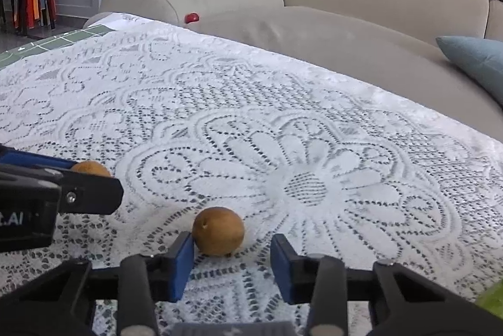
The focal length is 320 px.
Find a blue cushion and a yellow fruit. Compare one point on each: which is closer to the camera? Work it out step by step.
Blue cushion: pixel (487, 61), depth ≈ 47.7 cm
Yellow fruit: pixel (217, 227), depth ≈ 15.7 cm
Depths: 15.7 < 47.7
Closer to the camera: yellow fruit
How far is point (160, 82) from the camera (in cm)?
34.6
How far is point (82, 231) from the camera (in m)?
0.17
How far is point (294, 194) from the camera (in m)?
0.21
